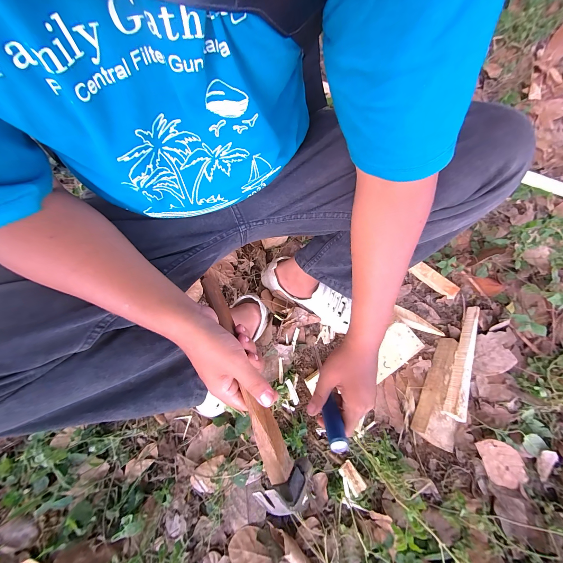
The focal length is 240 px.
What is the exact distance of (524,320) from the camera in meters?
0.536

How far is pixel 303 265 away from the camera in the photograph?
50.2cm

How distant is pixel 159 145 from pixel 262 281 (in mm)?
413

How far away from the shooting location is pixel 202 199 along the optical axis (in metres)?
0.288

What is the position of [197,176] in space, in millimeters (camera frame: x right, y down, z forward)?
(-94, -118, 268)

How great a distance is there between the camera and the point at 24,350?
235mm

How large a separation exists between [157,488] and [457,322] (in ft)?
2.566

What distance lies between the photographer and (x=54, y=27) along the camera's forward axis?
0.138m

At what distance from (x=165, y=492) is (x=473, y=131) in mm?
775

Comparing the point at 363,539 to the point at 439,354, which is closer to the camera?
the point at 363,539

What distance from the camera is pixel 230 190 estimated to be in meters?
0.293

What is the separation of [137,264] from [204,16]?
22.4 centimetres

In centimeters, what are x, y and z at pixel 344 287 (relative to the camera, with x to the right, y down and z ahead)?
(13.0, 1.2, 49.2)

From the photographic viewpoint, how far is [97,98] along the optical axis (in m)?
0.170

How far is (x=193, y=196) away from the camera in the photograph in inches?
11.07

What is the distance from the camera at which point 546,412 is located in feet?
1.758

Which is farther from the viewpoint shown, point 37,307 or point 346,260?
point 346,260

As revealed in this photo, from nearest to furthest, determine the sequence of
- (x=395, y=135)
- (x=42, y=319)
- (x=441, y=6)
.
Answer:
1. (x=441, y=6)
2. (x=395, y=135)
3. (x=42, y=319)

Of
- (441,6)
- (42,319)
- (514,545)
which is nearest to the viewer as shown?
(441,6)

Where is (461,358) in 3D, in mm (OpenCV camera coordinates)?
(421, 179, 561)

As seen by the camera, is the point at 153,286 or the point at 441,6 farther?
the point at 153,286

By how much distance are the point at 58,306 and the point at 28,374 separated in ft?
0.235

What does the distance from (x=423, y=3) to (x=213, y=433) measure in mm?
668
